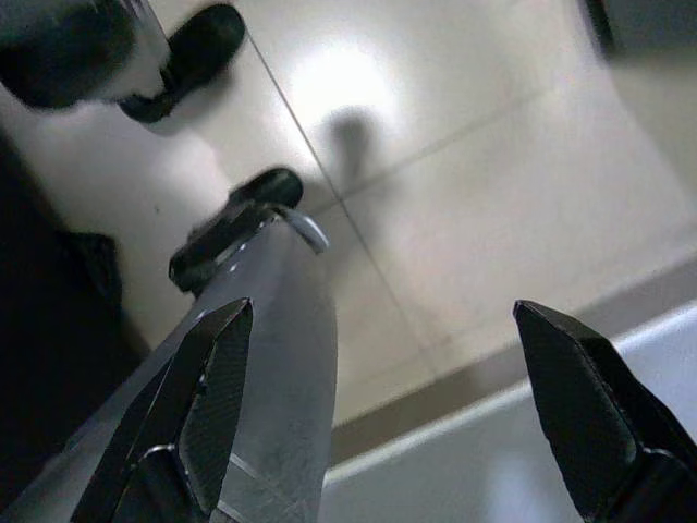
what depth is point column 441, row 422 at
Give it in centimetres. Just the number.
69.8
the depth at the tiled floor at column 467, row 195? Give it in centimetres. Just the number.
66.6
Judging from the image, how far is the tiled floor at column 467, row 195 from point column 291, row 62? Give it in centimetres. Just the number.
31.7
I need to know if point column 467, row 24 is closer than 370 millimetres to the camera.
No
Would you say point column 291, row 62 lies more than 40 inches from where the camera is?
No
